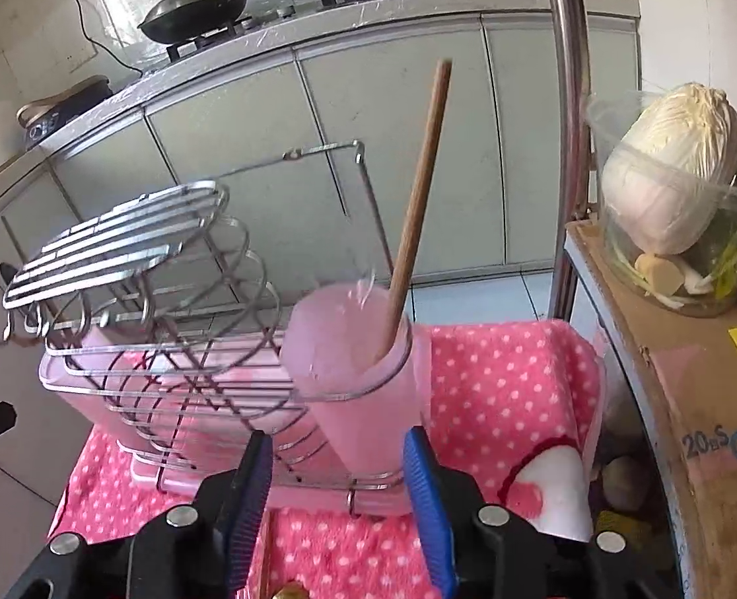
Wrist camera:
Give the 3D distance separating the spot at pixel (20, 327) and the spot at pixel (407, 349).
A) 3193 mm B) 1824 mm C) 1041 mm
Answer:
C
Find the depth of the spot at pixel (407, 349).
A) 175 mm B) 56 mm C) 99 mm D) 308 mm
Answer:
A
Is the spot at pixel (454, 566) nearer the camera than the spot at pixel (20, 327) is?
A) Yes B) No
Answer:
A
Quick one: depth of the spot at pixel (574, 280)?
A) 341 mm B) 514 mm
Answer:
B
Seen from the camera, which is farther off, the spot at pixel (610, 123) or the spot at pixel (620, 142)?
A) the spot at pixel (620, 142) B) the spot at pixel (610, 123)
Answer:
B
